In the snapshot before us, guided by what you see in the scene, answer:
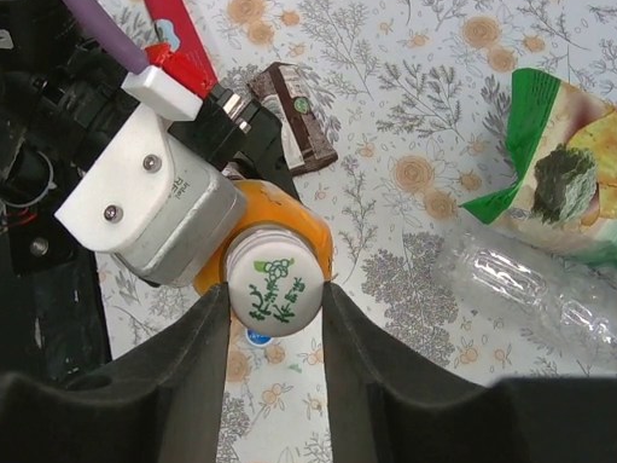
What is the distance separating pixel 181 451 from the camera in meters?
0.076

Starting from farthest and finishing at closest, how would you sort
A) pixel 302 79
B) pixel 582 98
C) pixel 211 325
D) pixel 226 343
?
pixel 302 79, pixel 582 98, pixel 226 343, pixel 211 325

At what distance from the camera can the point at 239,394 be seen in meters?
0.431

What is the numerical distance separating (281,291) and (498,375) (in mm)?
348

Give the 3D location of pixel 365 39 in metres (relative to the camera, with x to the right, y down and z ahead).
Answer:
(0.062, -0.213, 0.529)

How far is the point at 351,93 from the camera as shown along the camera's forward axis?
51.1 centimetres

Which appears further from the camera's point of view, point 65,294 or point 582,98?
point 65,294

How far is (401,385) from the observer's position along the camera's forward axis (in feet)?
0.245

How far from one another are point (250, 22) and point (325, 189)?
22.7 cm

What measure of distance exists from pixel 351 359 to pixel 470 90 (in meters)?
0.475

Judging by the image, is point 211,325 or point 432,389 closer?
point 432,389

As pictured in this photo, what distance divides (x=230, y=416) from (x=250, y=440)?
2.8 cm

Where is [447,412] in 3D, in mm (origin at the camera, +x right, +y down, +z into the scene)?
(13, 16, 44)

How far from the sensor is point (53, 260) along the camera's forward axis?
0.478 meters

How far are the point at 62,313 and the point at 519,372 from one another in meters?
0.439

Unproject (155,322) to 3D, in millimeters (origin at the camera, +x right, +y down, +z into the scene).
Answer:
(-150, 88, 455)

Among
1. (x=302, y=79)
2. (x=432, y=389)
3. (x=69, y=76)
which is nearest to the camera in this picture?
(x=432, y=389)

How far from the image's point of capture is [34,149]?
1.555ft

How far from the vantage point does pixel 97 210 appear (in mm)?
146

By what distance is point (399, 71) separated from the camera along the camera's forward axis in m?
0.514

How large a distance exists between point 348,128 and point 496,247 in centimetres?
18.7

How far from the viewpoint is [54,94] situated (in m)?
0.198

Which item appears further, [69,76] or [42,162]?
[42,162]
